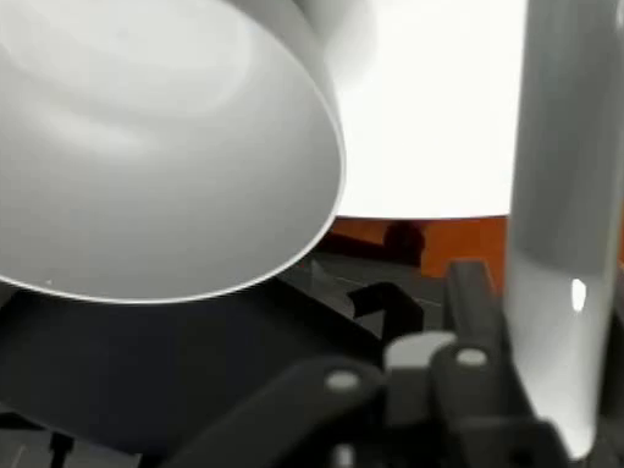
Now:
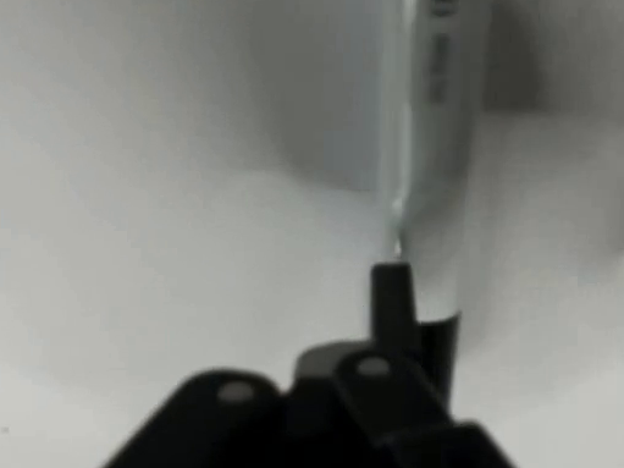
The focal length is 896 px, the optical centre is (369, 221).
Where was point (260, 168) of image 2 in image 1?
out of view
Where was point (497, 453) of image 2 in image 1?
on the gripper
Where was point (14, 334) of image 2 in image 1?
out of view
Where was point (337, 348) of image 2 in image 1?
on the gripper
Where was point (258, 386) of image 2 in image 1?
on the gripper
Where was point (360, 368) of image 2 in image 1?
on the gripper
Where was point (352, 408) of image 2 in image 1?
on the gripper
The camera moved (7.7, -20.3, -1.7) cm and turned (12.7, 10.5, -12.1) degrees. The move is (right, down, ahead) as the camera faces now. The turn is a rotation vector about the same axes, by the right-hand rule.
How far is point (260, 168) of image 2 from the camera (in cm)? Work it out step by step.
Match in image 1: out of view, so can't triangulate
Depth ≈ 17.8 cm
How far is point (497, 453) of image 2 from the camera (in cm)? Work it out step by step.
Match in image 1: it moves with the camera, so can't triangulate
Depth ≈ 9.8 cm
